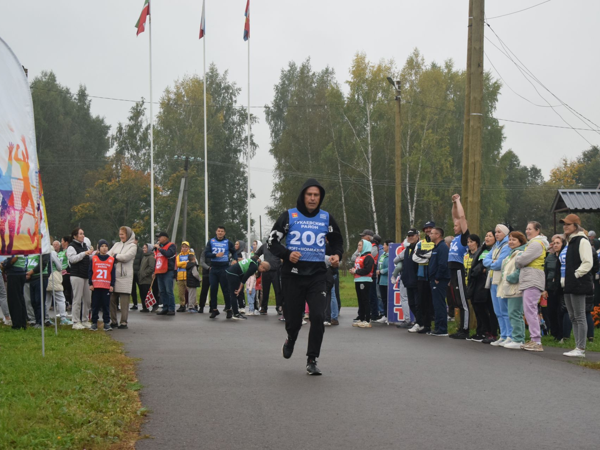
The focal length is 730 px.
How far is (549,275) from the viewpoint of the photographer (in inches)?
506

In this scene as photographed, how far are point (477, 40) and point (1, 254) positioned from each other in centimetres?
1061

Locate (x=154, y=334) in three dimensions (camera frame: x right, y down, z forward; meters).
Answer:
(-2.66, 2.00, 13.28)

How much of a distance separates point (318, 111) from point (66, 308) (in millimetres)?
42572

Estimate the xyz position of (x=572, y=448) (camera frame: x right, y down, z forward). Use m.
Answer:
(1.90, 1.56, 5.07)

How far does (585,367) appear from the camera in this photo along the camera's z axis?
29.7 feet

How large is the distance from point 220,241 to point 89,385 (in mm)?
10835

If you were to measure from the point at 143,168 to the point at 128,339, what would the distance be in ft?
189

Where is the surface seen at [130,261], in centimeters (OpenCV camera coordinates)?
(-337, 72, 1451)

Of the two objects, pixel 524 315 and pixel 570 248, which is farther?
pixel 524 315

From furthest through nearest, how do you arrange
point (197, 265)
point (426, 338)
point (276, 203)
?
1. point (276, 203)
2. point (197, 265)
3. point (426, 338)

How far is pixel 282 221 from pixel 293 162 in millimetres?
50639

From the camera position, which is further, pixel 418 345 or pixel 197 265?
pixel 197 265

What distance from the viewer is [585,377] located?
8.25m

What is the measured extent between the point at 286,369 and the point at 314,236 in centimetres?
162

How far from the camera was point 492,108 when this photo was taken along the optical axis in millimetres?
56882

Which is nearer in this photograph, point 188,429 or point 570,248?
point 188,429

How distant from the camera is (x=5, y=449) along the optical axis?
4789mm

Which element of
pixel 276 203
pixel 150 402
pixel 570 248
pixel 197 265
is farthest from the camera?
pixel 276 203

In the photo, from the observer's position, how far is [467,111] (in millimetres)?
16197

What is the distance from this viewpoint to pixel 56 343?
36.3 ft

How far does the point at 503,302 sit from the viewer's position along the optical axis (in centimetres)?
1193

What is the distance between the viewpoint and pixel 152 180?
1420 inches
